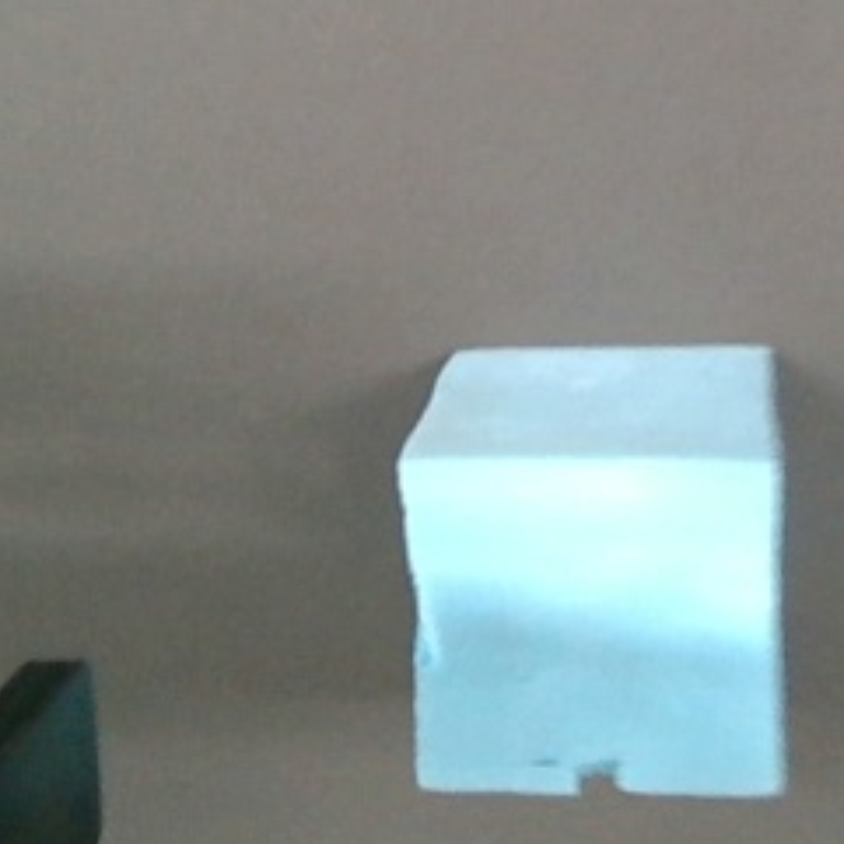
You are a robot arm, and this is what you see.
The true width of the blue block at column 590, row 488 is 2.3 inches.
